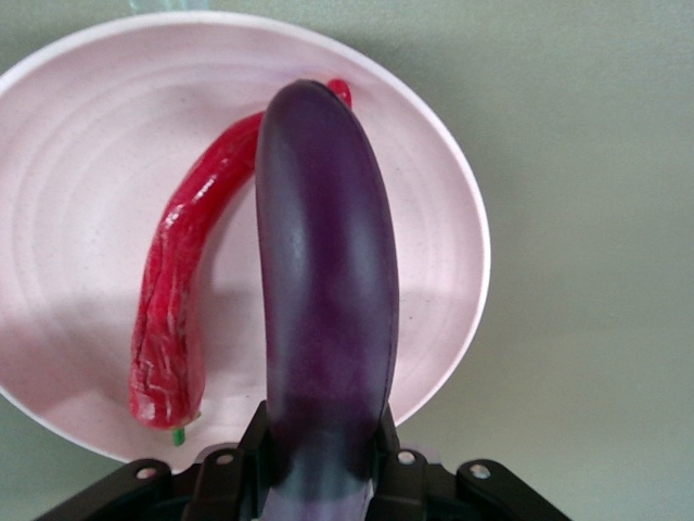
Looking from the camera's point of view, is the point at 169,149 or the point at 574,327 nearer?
the point at 169,149

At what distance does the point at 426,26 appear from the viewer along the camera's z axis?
5.82 inches

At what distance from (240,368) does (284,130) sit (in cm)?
13.7

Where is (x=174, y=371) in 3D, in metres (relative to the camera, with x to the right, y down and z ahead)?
(-0.072, 0.043, 0.170)

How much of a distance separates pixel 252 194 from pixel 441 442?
0.194 m

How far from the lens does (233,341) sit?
0.196 meters

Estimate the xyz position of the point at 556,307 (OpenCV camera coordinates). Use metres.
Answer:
(0.109, 0.022, 0.221)

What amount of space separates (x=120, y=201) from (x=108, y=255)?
2.4 centimetres

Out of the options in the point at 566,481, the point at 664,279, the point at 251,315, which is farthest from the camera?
the point at 566,481

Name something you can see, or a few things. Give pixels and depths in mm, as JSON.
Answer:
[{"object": "chili", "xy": [179, 293], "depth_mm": 160}, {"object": "eggplant", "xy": [325, 282], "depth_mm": 100}]

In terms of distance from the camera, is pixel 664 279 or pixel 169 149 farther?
pixel 664 279

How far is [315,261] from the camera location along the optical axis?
0.325ft

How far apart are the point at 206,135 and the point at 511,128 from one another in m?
0.119

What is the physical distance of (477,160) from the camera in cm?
17.6

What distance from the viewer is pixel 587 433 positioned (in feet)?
0.922

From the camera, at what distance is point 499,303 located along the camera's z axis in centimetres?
21.4

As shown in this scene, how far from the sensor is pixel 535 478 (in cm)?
29.6

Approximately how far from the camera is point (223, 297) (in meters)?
0.184
